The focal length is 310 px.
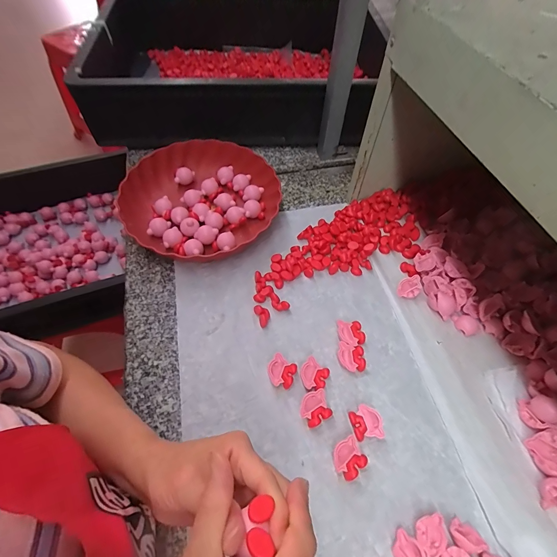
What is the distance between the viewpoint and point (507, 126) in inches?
9.42

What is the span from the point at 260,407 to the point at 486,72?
1.258 ft

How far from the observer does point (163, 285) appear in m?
0.456

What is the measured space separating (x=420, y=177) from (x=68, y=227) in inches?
32.97

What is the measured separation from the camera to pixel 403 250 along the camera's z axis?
477 mm

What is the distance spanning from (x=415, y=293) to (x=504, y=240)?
0.540ft

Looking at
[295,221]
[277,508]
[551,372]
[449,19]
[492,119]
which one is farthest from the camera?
[295,221]

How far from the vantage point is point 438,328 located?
1.362 ft

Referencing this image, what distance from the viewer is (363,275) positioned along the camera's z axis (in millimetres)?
476

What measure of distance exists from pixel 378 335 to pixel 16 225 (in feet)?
3.014

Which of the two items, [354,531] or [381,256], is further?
[381,256]

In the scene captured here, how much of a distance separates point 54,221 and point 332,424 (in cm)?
85.8

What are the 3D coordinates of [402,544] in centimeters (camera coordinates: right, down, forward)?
(11.9, 25.7, 30.3)

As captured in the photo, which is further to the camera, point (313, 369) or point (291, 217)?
point (291, 217)

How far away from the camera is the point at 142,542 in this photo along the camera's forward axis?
219mm

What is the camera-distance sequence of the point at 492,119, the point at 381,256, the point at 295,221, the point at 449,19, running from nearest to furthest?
the point at 492,119
the point at 449,19
the point at 381,256
the point at 295,221

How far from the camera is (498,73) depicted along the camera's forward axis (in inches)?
9.36

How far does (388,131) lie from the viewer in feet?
1.422

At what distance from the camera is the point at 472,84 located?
26.0cm

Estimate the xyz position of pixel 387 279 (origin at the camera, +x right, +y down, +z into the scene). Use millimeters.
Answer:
(163, 2, 467)

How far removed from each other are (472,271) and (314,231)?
0.751ft

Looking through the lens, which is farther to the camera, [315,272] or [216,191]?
[216,191]

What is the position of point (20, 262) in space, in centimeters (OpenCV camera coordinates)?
(-59.1, -3.6, 72.0)
